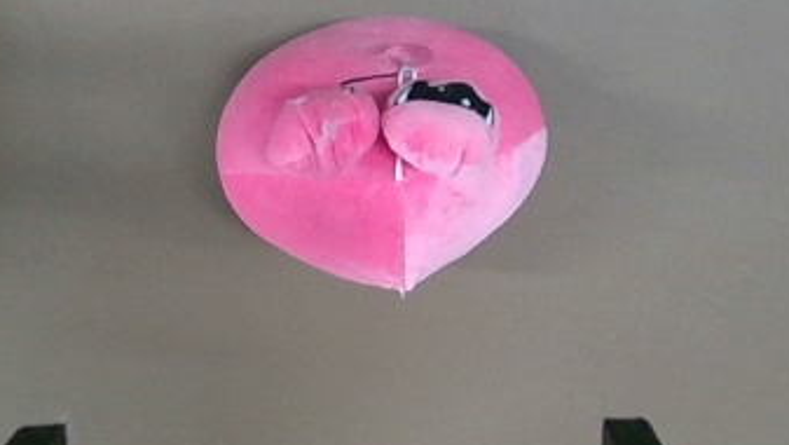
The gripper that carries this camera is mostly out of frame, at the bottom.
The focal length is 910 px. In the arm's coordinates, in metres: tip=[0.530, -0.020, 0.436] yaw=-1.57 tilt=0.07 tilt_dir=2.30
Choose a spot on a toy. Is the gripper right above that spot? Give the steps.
Toy: at (385, 148)
Going straight down, the gripper lands at: (398, 145)
Offset right in the image ≈ -0.007 m
Offset up in the image ≈ -0.006 m
Image right, in the arm's axes = (cos(yaw), sin(yaw)) = (cos(-1.57), sin(-1.57)) = (0.001, -1.000)
Image up, in the arm's axes = (-sin(yaw), cos(yaw)) = (1.000, 0.001)
Move = offset right × image right + offset up × image up = -0.007 × (0.001, -1.000) + (-0.006) × (1.000, 0.001) = (-0.006, 0.007) m
Goal = tip + move = (0.530, -0.020) + (-0.006, 0.007) = (0.524, -0.013) m
Length of the move = √((-0.006)² + 0.007²) = 0.009 m
Lined up (within 0.02 m)? 0.009 < 0.02, so yes
